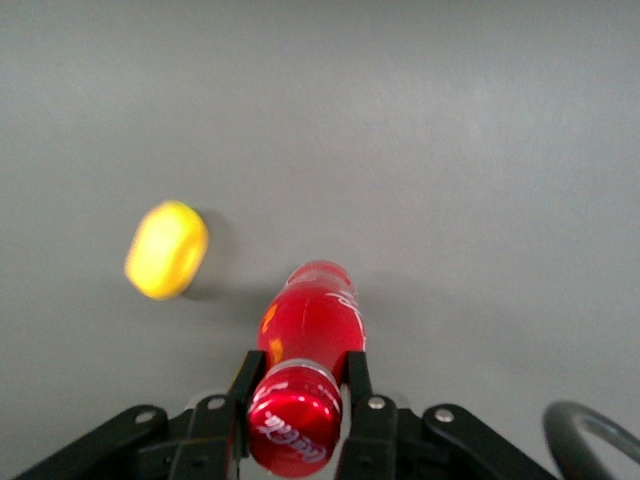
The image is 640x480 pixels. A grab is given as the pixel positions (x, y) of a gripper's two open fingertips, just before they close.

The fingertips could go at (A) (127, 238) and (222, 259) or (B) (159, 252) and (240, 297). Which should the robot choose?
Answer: A

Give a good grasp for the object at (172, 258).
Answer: [[133, 224], [216, 275]]

